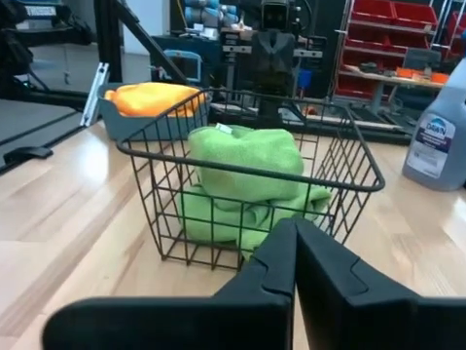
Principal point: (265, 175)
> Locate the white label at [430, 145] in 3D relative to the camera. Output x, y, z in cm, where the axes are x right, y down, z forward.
(27.0, -5.1, 51.8)
